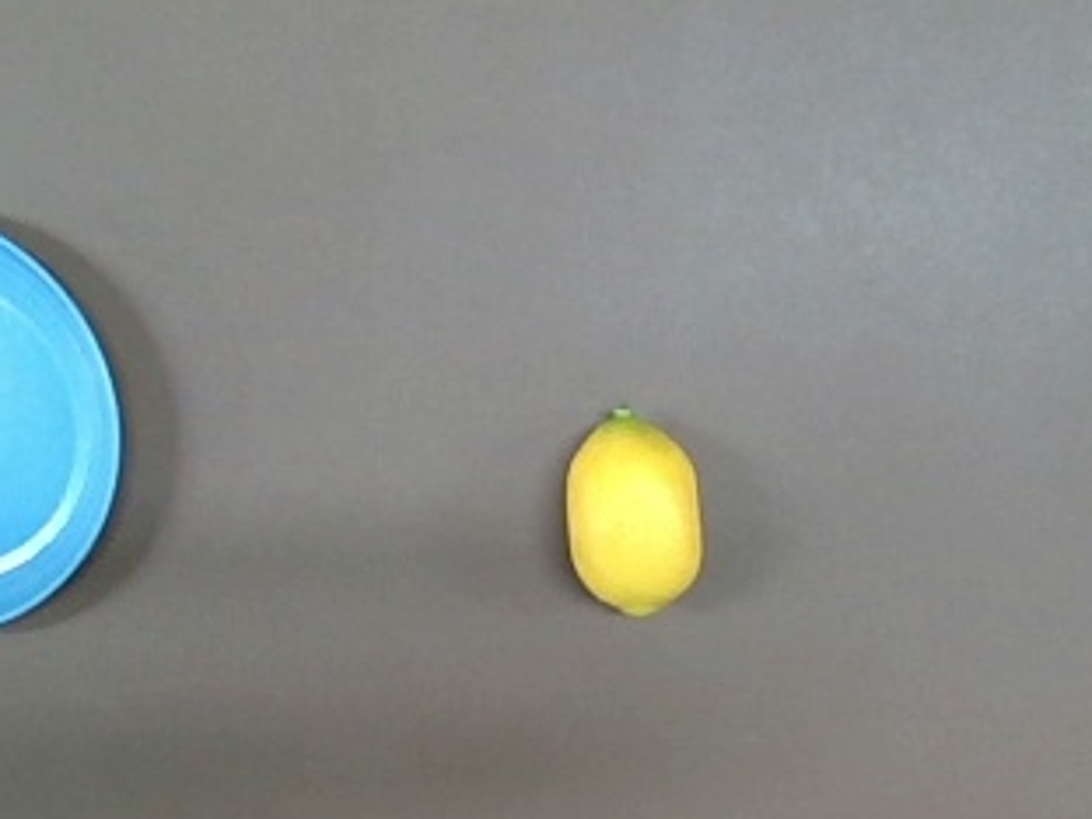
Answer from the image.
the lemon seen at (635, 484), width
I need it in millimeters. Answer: about 58 mm
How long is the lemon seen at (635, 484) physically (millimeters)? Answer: about 89 mm
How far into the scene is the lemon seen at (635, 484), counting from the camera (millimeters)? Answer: about 586 mm
